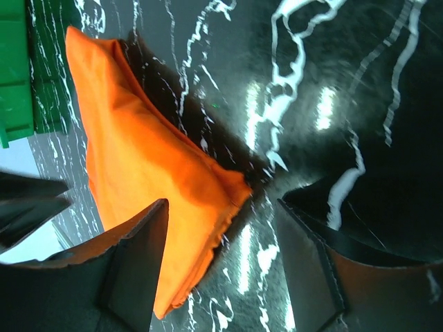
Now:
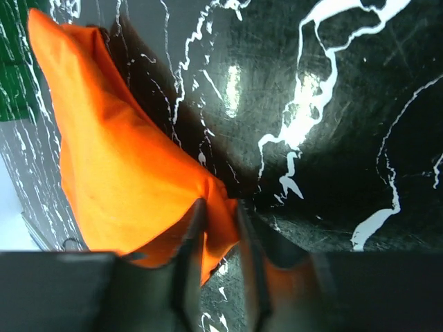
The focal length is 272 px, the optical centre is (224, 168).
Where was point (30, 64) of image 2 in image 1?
[64, 78]
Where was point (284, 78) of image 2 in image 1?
[264, 64]
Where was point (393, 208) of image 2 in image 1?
[357, 167]
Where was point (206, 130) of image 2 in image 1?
[206, 117]
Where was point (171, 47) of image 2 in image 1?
[176, 49]
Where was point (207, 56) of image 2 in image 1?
[204, 53]
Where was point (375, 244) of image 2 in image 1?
[348, 205]
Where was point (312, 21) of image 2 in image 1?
[281, 14]
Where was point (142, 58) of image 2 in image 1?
[154, 61]
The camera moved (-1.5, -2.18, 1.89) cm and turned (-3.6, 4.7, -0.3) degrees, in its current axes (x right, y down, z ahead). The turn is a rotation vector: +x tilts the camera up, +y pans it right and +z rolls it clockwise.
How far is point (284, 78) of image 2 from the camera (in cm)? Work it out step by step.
In image 1: (264, 64)
Lens distortion: small
Corrected for the turn = (264, 64) rotated by (3.6, -4.7, 0.3) degrees = (243, 45)
Parallax in x = 243 - 284 = -41 px
Pixels from centre = 243 - 224 = 19 px
Depth = (focal length × move right - pixels from centre × move ahead) / parallax = (272 × (-1.5) - 19 × 1.89) / (-41) = (-408 - 35.91) / (-41) = -443.91 / (-41) = 10.8 cm
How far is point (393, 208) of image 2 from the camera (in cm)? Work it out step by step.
In image 1: (357, 167)
Lens distortion: small
Corrected for the turn = (357, 167) rotated by (3.6, -4.7, 0.3) degrees = (331, 151)
Parallax in x = 331 - 393 = -62 px
Pixels from centre = 331 - 224 = 107 px
Depth = (focal length × move right - pixels from centre × move ahead) / parallax = (272 × (-1.5) - 107 × 1.89) / (-62) = (-408 - 202.23) / (-62) = -610.23 / (-62) = 9.8 cm
